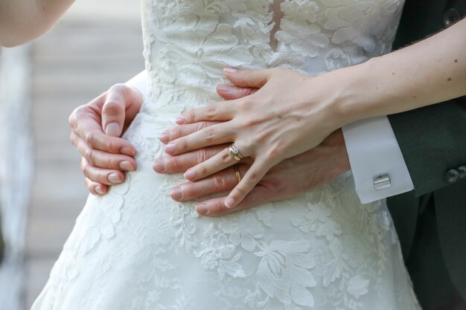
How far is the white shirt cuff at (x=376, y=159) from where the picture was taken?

927 millimeters

